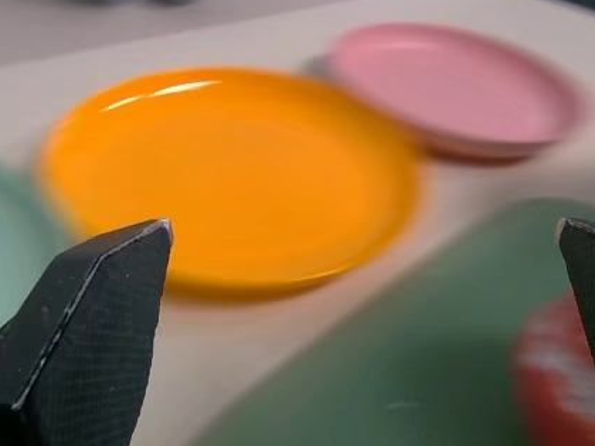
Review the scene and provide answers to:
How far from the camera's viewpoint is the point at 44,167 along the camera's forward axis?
268 mm

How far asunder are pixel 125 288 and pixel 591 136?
1.352 feet

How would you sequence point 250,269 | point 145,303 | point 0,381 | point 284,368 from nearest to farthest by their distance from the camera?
point 0,381, point 145,303, point 284,368, point 250,269

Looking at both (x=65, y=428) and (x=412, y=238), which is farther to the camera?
(x=412, y=238)

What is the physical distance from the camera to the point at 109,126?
12.48 inches

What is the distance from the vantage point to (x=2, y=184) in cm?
25.5

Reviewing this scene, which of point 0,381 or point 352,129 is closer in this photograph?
point 0,381

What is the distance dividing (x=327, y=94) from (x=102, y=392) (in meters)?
0.311

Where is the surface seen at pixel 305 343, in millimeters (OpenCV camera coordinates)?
(3, 48, 228)

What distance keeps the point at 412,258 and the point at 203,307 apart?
0.104 m

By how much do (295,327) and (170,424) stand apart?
0.206ft

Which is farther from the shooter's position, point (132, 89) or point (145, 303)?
point (132, 89)

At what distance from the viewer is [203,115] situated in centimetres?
34.9

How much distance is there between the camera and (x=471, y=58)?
46.4cm

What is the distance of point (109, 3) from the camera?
1.626ft

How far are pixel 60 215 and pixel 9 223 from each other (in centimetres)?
2.5

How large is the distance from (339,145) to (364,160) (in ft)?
0.068

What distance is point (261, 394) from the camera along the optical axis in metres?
0.207

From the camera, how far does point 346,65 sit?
0.415 meters

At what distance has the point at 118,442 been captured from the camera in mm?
77

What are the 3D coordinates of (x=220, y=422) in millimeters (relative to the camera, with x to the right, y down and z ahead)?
(-26, 68, 196)

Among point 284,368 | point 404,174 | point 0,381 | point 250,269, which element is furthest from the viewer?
point 404,174

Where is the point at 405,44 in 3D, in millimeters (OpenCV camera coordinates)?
(92, -151, 465)
